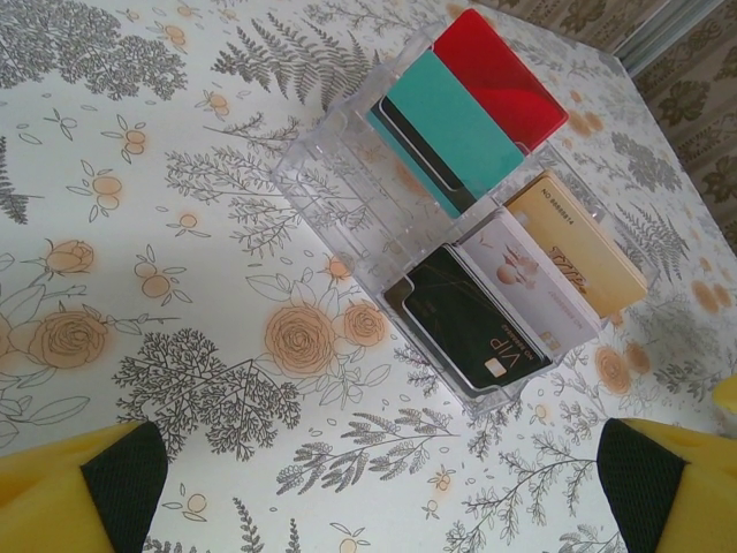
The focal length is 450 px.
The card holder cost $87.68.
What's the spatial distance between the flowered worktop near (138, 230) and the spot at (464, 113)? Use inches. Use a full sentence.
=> The direct distance between the flowered worktop near (138, 230) and the spot at (464, 113) works out to 7 inches.
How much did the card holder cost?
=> The card holder cost $87.68.
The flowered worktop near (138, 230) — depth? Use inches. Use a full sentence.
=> The distance between the camera and the flowered worktop near (138, 230) comes out to 9 inches.
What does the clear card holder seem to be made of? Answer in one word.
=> Plastic
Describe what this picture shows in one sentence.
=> A clear holder with several coloured cards in it sits on a surface with a floral pattern, with yellow and black gripper fingers at the lower edges of the view.
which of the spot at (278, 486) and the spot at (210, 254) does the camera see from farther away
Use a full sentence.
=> Checking the spot at (278, 486) against the spot at (210, 254), the farther from the camera turns out to be the spot at (210, 254).
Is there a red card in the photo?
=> Yes, there is a red card.
